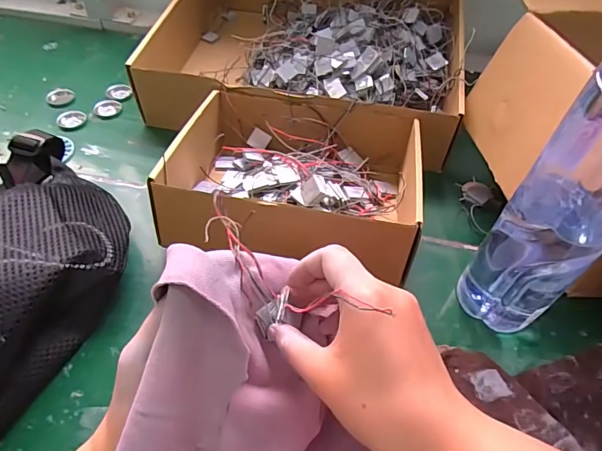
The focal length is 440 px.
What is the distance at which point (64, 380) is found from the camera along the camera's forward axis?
0.996 feet

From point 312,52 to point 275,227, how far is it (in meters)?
0.30

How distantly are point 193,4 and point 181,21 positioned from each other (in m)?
0.05

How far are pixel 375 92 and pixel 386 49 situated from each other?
57 millimetres

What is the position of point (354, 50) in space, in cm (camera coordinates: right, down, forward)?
(6.4, -20.7, 52.1)

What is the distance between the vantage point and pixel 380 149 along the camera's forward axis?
45.6 centimetres

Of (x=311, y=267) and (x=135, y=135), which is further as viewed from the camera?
(x=135, y=135)

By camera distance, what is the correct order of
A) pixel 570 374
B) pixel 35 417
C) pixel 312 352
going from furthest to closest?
pixel 570 374
pixel 35 417
pixel 312 352

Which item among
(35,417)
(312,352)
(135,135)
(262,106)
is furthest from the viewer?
(135,135)

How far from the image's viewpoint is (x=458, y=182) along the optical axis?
0.47 m

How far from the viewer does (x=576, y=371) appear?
1.066ft

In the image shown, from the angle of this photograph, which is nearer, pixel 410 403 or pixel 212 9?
pixel 410 403

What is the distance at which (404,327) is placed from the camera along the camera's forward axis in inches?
8.38

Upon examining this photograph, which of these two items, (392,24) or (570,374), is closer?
(570,374)

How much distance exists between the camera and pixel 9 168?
0.41m

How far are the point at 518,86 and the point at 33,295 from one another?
16.08 inches

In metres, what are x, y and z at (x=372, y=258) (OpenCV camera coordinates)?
(0.055, 0.025, 0.338)

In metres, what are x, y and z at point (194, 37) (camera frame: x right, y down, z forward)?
(-0.150, -0.264, 0.617)

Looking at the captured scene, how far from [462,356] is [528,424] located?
0.189 feet

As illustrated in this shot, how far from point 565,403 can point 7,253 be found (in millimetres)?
396

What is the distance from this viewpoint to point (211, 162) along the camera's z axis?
0.45 m

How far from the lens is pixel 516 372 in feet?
1.06

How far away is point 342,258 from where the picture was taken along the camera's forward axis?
0.781 ft
